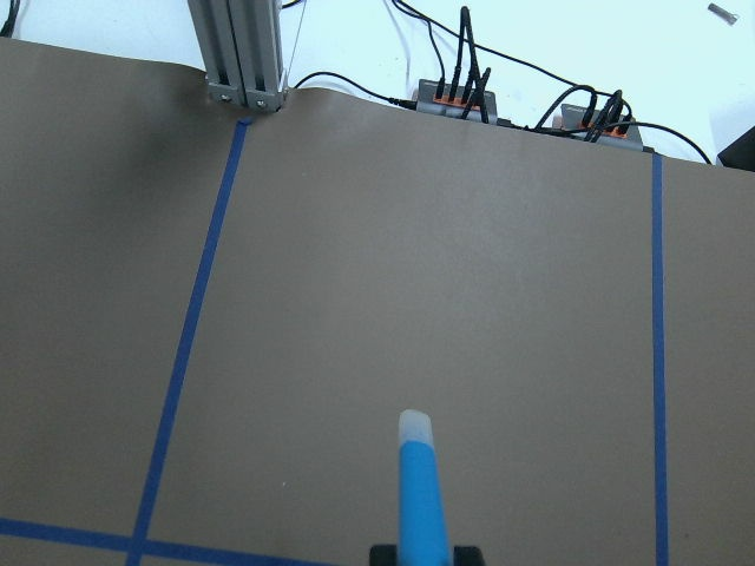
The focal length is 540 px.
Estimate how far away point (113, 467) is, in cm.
40.5
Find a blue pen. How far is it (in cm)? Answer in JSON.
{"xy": [418, 494], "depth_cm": 17.2}
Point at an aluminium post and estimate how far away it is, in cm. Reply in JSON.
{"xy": [242, 53], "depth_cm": 45.2}
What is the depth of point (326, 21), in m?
0.684
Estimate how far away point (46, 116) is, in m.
0.490
